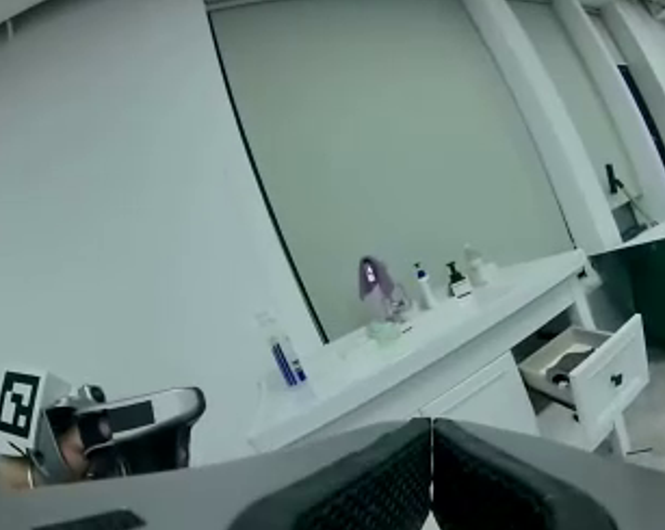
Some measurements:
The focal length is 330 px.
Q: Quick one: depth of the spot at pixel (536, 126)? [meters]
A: I'd estimate 1.544 meters.
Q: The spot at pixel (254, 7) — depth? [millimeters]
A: Its depth is about 1478 millimeters.
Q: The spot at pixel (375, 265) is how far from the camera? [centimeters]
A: Its depth is about 103.2 centimeters.
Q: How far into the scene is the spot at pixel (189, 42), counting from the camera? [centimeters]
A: The camera is 123.2 centimeters from the spot at pixel (189, 42).
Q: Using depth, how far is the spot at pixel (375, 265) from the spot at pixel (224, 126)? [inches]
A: Roughly 30.3 inches.
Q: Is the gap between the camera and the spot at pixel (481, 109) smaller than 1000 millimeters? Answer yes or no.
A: no
